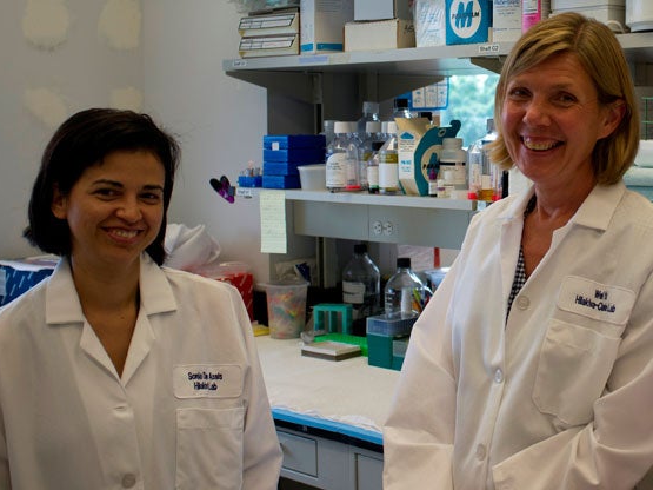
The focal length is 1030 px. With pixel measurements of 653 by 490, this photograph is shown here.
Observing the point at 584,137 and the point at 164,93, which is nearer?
the point at 584,137

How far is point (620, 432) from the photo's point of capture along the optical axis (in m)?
1.64

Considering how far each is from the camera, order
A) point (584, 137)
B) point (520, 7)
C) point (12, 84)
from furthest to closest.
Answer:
point (12, 84) > point (520, 7) > point (584, 137)

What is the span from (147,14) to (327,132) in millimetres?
1006

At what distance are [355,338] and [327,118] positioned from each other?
2.57 ft

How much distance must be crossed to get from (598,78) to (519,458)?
2.13 feet

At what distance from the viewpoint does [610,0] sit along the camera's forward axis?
246cm

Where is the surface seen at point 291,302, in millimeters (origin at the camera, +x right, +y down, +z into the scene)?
(-118, 190, 3436)

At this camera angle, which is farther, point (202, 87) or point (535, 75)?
point (202, 87)

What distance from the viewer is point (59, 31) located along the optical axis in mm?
3679

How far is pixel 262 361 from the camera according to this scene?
3.17 metres

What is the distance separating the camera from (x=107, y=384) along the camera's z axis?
66.2 inches

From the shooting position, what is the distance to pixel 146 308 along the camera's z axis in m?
1.76

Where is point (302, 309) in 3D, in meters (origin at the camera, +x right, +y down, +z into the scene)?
(-0.08, 0.22, 3.47)

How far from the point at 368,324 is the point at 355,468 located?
0.55 m

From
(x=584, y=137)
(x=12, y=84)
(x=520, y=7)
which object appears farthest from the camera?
(x=12, y=84)

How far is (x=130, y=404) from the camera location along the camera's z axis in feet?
5.52

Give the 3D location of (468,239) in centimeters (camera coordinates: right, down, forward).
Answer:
(27, -1, 197)

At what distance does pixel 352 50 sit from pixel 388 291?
0.76 m

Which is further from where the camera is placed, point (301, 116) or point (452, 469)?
point (301, 116)

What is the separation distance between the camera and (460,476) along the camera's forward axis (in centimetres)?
183

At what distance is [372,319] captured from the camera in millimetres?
3023

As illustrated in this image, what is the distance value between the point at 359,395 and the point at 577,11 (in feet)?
3.72
